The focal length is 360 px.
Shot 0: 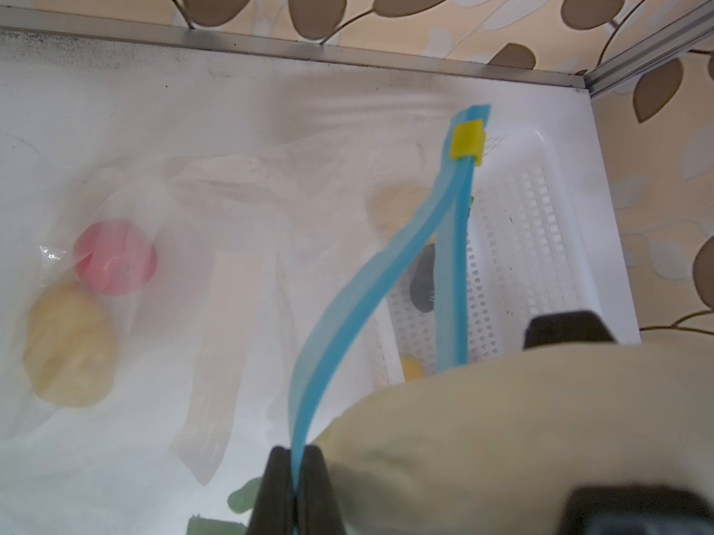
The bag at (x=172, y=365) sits 0.318 meters from the camera.
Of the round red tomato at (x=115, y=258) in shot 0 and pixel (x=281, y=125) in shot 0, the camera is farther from pixel (x=281, y=125) in shot 0.
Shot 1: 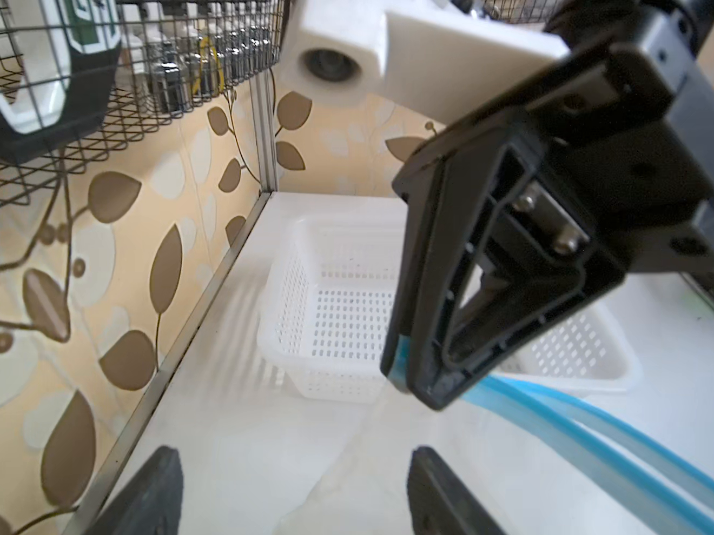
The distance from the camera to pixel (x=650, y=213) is 0.126 meters.
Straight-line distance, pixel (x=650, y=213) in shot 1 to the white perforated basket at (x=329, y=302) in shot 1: 0.440 meters.
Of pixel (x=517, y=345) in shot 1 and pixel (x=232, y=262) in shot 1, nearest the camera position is pixel (x=517, y=345) in shot 1.
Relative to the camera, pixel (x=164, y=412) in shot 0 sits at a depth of 0.310 meters.
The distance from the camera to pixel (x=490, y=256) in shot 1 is 0.153 meters.
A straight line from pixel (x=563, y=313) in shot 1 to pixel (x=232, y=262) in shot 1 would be 0.586 meters long.
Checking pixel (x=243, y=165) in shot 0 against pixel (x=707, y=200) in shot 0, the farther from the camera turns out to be pixel (x=707, y=200) in shot 0.
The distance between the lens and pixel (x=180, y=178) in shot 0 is 0.341 meters.
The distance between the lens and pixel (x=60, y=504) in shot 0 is 0.265 meters.
